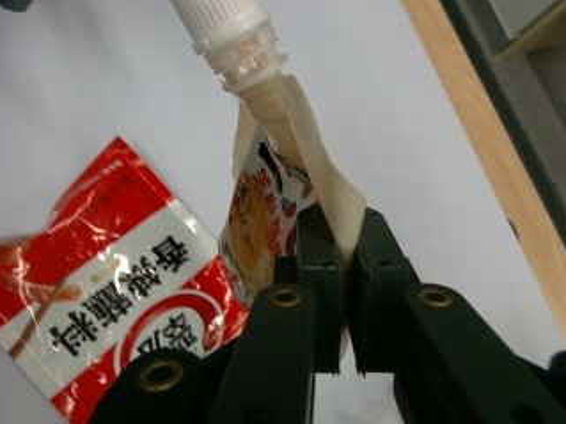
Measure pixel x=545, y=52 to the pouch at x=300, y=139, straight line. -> 184.6 centimeters
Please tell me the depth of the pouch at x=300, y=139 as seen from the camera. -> 8.6 centimeters
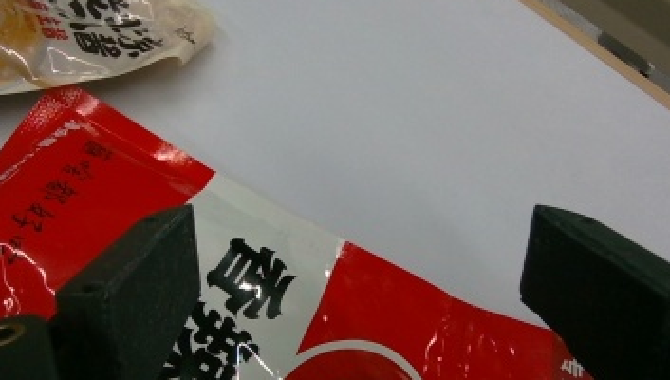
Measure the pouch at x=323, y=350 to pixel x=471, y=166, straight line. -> 13.0 centimeters
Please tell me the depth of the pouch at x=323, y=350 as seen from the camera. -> 13.4 centimeters
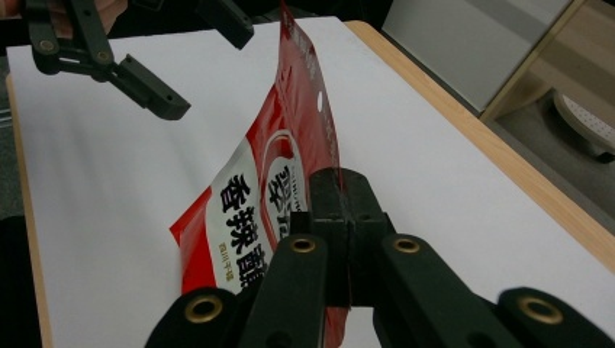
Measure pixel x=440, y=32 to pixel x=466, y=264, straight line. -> 146.1 centimeters
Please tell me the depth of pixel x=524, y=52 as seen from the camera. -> 123.1 centimeters
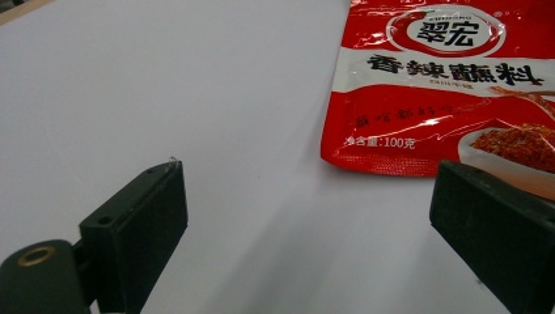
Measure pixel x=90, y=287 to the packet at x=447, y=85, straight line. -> 20.6 centimeters
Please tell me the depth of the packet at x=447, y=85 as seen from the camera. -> 18.1 centimeters
